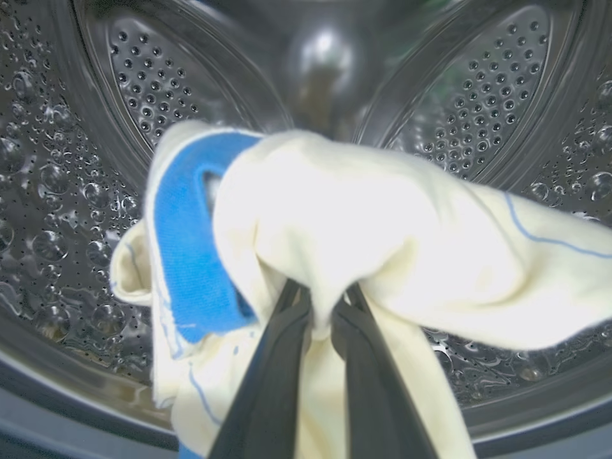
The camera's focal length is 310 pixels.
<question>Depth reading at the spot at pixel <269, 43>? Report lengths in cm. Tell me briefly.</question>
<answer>27.6 centimetres from the camera.</answer>
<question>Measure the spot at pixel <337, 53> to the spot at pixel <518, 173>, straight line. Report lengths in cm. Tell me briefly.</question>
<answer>It comes to 24.1 centimetres.</answer>
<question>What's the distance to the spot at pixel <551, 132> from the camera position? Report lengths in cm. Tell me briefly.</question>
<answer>The spot at pixel <551, 132> sits about 30.4 centimetres away.</answer>
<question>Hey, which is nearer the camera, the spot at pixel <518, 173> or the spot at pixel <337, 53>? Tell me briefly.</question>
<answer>The spot at pixel <337, 53> is closest.</answer>
